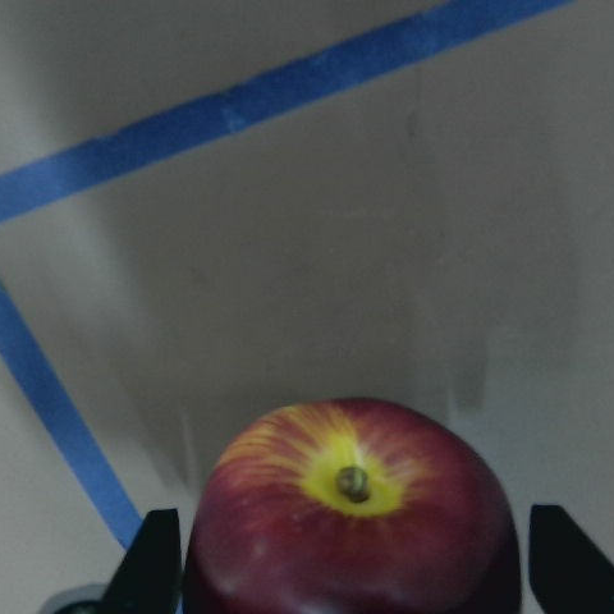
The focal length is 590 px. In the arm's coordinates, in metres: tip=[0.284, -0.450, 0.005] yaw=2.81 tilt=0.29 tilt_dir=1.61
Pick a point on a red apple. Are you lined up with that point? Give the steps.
Red apple: pixel (346, 505)
Where the gripper would land: (339, 476)
Offset right in the picture ≈ -0.006 m
Offset up in the picture ≈ 0.024 m, ignoring height (the point only appears below the landing spot because of the viewpoint)
Picture right, in the arm's axes = (cos(yaw), sin(yaw)) = (cos(2.81), sin(2.81)) = (-0.946, 0.326)
Picture up, in the arm's axes = (-sin(yaw), cos(yaw)) = (-0.326, -0.946)
Move = offset right × picture right + offset up × picture up = -0.006 × (-0.946, 0.326) + 0.024 × (-0.326, -0.946) = (-0.002, -0.025) m
Goal = tip + move = (0.284, -0.450) + (-0.002, -0.025) = (0.282, -0.475) m
Distance to move = √((-0.002)² + (-0.025)²) = 0.025 m
Lined up (within 0.02 m)? 0.025 ≥ 0.02, so no
